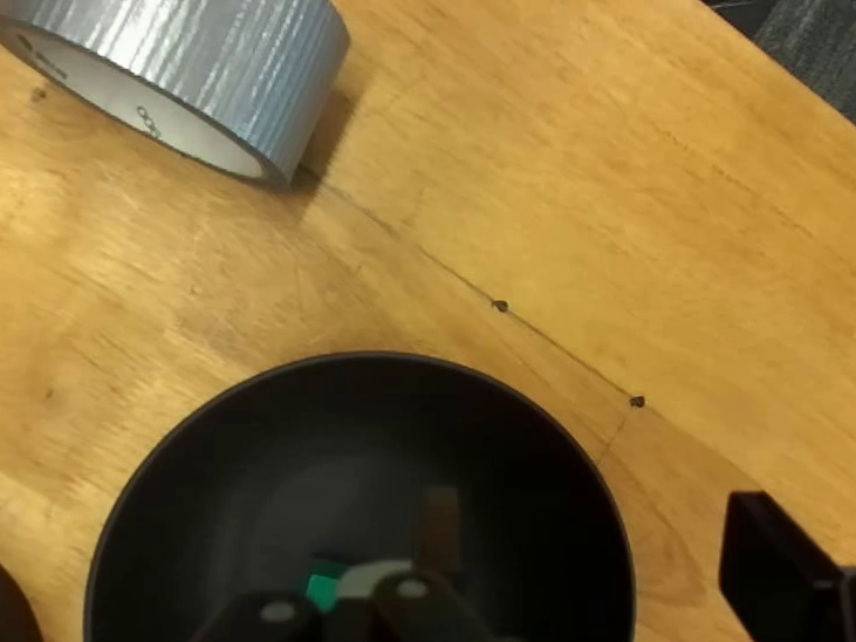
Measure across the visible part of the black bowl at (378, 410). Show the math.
Real size ~ 16.1 cm
Edge pixels: (97, 543), (624, 532)
Apparent size = sqrt((624 - 97)**2 + (543 - 532)**2) = 527 px
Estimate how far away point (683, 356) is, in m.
0.348
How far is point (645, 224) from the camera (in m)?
0.341
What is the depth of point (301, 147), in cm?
26.7
